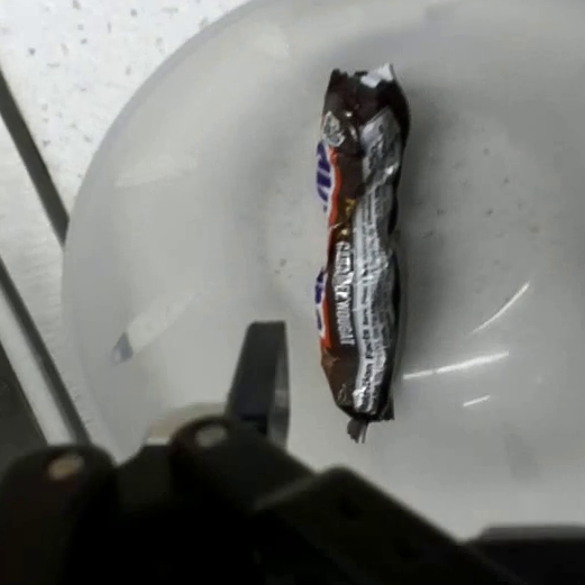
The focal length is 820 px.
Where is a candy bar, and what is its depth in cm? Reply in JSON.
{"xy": [363, 245], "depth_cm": 28.9}
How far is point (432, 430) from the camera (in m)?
0.328
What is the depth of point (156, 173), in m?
0.269
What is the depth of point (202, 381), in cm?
29.6
